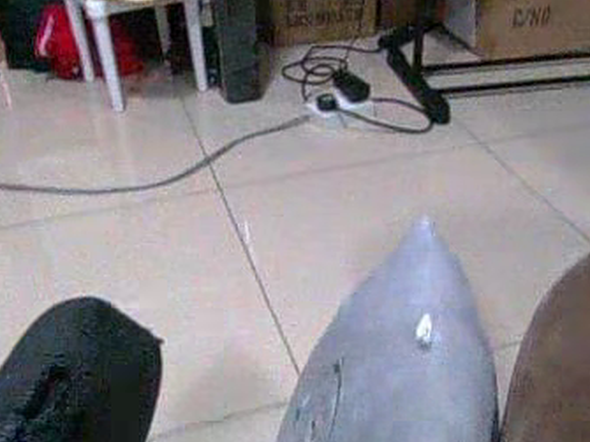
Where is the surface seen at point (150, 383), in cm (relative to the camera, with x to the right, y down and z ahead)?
(-1.9, 2.2, 9.4)

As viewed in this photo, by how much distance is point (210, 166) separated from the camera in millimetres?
1417

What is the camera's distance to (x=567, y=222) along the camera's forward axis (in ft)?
3.92

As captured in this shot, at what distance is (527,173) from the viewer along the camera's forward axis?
1.33 meters

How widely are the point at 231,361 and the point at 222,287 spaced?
161 mm

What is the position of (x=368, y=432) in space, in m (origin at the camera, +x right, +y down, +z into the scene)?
(0.043, 0.123, 0.404)

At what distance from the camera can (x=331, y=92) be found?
1.56 m

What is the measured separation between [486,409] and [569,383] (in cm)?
5.2

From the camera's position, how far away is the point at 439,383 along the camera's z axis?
1.338ft

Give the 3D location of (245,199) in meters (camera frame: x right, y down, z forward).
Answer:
(-0.086, -0.036, 1.309)

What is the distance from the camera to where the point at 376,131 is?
1.50m

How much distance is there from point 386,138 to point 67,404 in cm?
142.6

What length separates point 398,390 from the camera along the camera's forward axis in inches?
16.10

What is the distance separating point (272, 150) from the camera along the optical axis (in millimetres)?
1455

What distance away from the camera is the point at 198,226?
49.23 inches

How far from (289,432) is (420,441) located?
0.14 meters

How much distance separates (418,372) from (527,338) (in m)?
0.12
